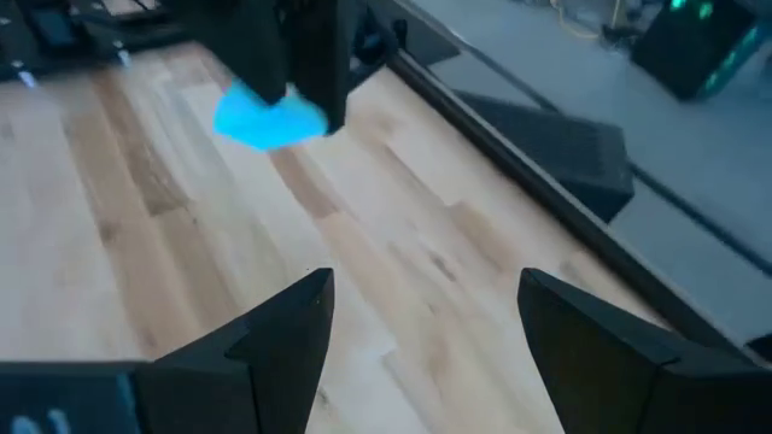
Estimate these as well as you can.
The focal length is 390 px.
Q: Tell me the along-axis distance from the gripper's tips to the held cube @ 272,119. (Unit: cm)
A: Close to 6.2 centimeters.
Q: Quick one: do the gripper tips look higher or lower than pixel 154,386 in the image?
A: The gripper tips are higher in the image.
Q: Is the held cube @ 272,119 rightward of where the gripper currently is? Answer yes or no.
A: No.
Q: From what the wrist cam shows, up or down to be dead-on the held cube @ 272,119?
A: Needs to go up.
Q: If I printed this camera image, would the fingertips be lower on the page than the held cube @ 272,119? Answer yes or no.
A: Yes.
